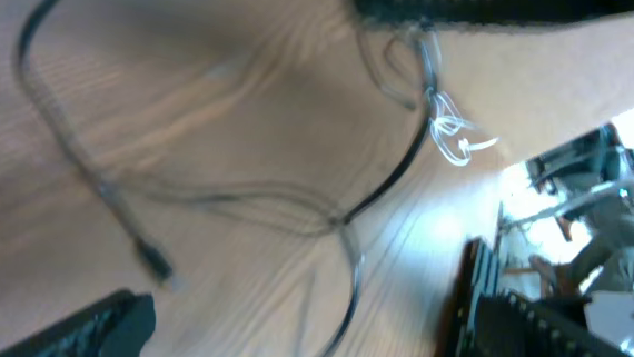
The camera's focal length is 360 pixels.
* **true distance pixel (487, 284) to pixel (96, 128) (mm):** 534
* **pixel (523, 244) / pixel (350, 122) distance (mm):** 2516
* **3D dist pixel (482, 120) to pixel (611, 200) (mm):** 2514
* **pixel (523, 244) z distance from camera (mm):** 2538
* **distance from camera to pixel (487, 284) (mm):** 532
